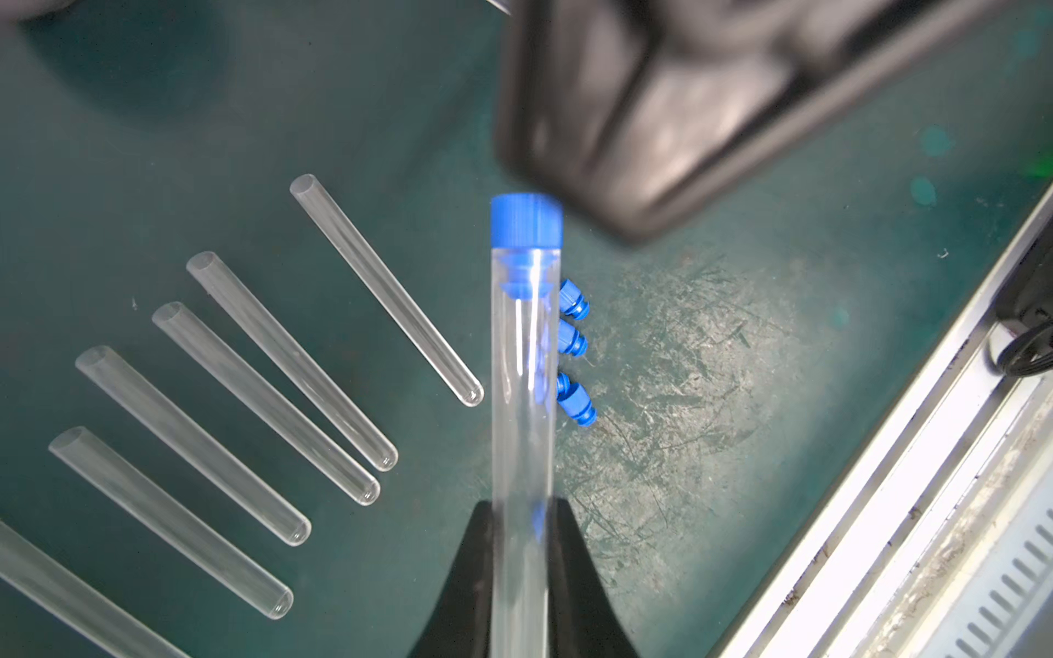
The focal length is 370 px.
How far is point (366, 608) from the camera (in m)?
0.20
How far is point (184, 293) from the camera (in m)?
0.20
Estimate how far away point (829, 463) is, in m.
0.21
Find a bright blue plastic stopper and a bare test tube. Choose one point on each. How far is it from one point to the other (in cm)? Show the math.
Bright blue plastic stopper: at (572, 300), depth ≈ 19.8 cm
Bare test tube: at (210, 270), depth ≈ 20.4 cm
Gap across the image ≈ 20.1 cm
Depth gap = 20.4 - 19.8 = 0.6 cm
Distance = √(gap across the image² + depth gap²) = √(20.1² + 0.6²) = 20.1 cm
